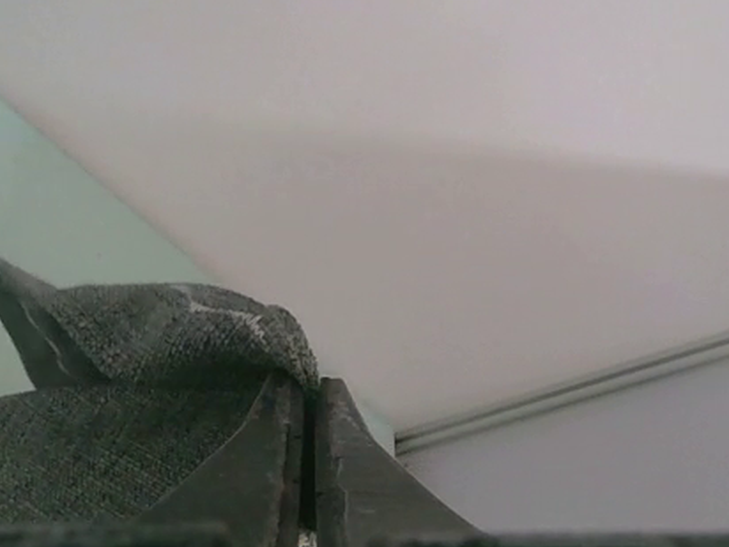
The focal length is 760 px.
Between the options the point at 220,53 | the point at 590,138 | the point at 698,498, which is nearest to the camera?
the point at 220,53

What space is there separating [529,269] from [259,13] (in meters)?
0.44

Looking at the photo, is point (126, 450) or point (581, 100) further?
point (581, 100)

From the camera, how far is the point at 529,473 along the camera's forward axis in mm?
1088

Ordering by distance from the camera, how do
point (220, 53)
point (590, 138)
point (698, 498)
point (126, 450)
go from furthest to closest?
1. point (698, 498)
2. point (590, 138)
3. point (220, 53)
4. point (126, 450)

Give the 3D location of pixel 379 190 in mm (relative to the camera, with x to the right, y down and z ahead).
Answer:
(15, -89, 824)

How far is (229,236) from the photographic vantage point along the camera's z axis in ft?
2.86

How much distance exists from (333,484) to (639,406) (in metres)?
1.05

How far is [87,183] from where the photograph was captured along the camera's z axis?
0.79 metres

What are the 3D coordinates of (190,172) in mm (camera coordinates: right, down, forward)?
(-185, -106, 799)

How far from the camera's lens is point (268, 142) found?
772 millimetres

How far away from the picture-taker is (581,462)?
105.5cm

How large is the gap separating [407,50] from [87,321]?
597 mm

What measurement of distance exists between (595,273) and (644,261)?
0.06 meters

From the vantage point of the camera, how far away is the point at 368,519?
7.8 cm

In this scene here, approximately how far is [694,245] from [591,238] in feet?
0.39

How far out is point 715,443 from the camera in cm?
97.4

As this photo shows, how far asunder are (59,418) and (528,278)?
83.0 cm

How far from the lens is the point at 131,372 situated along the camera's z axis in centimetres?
14.3

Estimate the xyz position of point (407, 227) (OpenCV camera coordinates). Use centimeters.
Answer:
(4.7, -5.1, 86.7)

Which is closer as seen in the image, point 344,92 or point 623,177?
point 344,92

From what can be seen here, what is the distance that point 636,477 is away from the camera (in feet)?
3.29

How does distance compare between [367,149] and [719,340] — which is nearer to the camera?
[367,149]
